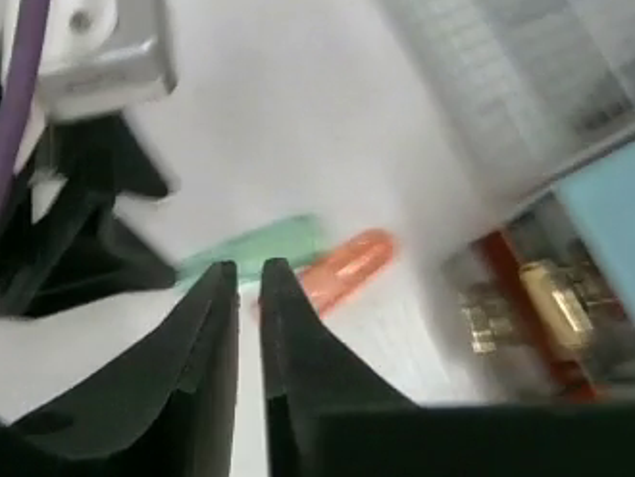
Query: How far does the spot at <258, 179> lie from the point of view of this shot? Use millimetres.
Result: approx. 437 millimetres
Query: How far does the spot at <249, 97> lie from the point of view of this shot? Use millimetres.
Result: approx. 447 millimetres
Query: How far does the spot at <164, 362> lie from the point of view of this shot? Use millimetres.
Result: approx. 94 millimetres
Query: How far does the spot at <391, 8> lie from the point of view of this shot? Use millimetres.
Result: approx. 463 millimetres
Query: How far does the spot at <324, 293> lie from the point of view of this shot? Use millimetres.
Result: approx. 413 millimetres
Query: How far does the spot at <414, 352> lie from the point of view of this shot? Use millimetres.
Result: approx. 422 millimetres
